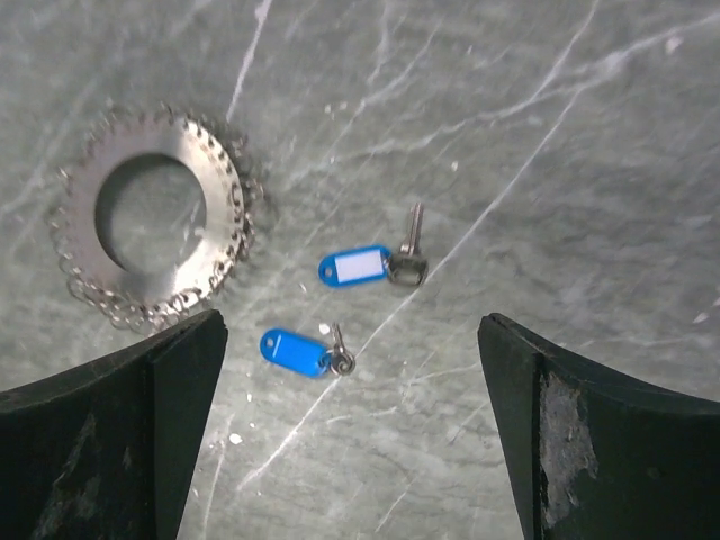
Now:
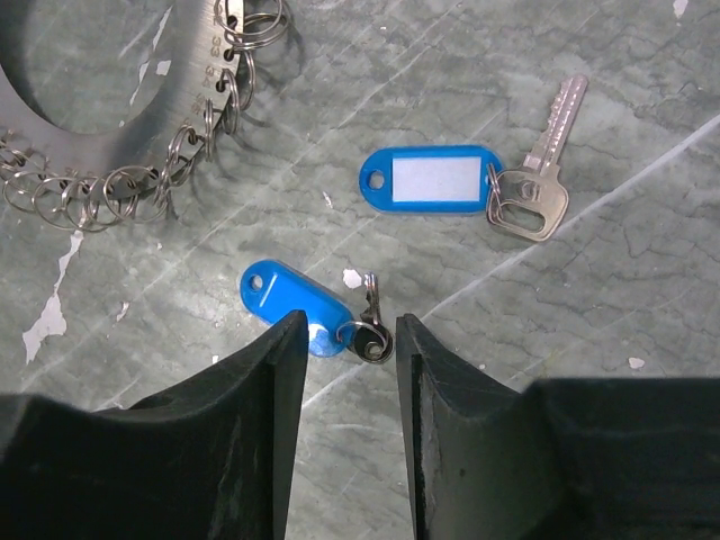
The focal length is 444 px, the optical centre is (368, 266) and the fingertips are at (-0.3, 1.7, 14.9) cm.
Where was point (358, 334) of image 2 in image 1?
[333, 359]
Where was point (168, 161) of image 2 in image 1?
[208, 282]
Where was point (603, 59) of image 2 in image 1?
[427, 193]
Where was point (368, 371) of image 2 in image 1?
[343, 381]
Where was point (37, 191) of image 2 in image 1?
[126, 315]
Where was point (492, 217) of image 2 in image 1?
[390, 280]
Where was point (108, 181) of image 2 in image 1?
[171, 300]
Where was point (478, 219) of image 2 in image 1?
[385, 282]
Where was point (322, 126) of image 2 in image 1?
[294, 248]
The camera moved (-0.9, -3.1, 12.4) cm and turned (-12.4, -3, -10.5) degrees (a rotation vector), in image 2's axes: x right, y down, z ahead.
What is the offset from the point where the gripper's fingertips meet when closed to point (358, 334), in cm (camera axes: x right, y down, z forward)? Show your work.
Match in image 1: (333, 359)
Lens distortion: small
Corrected for the turn = (333, 359) rotated by (12.4, 3, 10.5) degrees = (349, 256)
Disparity in y = 256 - 334 = -78 px
Pixels from centre = 256 - 266 = -10 px
Depth = (focal length * move down - pixels from centre * move ahead) / disparity = (444 * (-3.1) - (-10) * 12.4) / (-78) = (-1376.4 - (-124)) / (-78) = -1252.4 / (-78) = 16.1 cm
Right of the camera = (x - centre x) * depth / focal length = (358 - 368) * 16.1 / 444 = -0.4 cm
Down from the camera = (y - centre y) * depth / focal length = (334 - 266) * 16.1 / 444 = 2.5 cm
Offset = (right, down, depth) - fingertips = (-0.4, 2.5, 16.1) - (-0.3, 1.7, 14.9) = (-0.1, 0.8, 1.2) cm
Would closing now pinch that exact spot? maybe
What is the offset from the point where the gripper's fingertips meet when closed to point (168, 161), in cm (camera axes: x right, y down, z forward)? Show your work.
Match in image 1: (208, 282)
Lens distortion: small
Corrected for the turn = (208, 282) rotated by (12.4, 3, 10.5) degrees = (239, 158)
Disparity in x = 239 - 168 = 71 px
Pixels from centre = 239 - 368 = -129 px
Depth = (focal length * move right - pixels from centre * move ahead) / disparity = (444 * (-0.9) - (-129) * 12.4) / 71 = (-399.6 - (-1599.6)) / 71 = 1200 / 71 = 16.9 cm
Right of the camera = (x - centre x) * depth / focal length = (168 - 368) * 16.9 / 444 = -7.6 cm
Down from the camera = (y - centre y) * depth / focal length = (161 - 266) * 16.9 / 444 = -4.0 cm
Offset = (right, down, depth) - fingertips = (-7.6, -4.0, 16.9) - (-0.3, 1.7, 14.9) = (-7.3, -5.7, 2.0) cm
Would closing now pinch that exact spot? no
